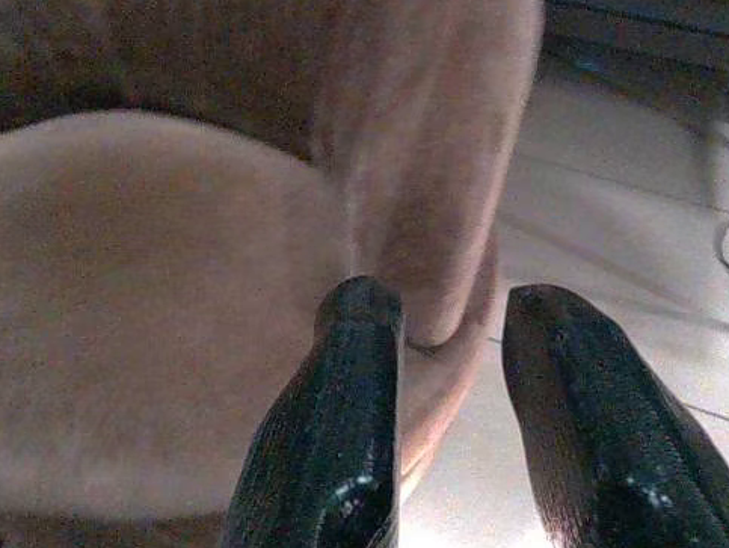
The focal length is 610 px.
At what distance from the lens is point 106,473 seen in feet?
1.66

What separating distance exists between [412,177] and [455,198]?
0.04 metres

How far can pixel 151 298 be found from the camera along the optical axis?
0.60 m

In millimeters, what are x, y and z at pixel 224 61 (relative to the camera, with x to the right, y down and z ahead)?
(-171, -260, 754)

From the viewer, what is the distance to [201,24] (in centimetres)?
73.9

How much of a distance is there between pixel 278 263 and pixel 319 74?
0.713 feet

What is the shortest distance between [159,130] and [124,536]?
50.3 cm

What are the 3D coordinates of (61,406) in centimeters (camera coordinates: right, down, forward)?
(-25.2, 11.1, 53.2)

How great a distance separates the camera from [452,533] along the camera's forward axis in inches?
31.66

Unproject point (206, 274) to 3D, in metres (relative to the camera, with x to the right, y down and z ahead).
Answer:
(-0.157, 0.000, 0.624)

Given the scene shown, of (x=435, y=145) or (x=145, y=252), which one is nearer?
(x=435, y=145)

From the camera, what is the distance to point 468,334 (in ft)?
2.02

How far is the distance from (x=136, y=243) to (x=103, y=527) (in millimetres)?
275

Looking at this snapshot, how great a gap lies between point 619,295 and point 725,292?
7.64 inches

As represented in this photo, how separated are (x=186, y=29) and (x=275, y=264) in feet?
1.09

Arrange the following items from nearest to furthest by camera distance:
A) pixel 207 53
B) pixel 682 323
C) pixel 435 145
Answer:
pixel 435 145
pixel 207 53
pixel 682 323

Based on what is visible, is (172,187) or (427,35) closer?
(427,35)

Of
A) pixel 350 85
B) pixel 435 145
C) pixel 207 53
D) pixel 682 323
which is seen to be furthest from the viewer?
pixel 682 323

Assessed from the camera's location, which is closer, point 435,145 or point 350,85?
point 435,145

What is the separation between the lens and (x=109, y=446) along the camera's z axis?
0.52m

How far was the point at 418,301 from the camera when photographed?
0.51 meters

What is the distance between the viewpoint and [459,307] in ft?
1.73

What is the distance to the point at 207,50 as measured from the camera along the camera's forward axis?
0.76m
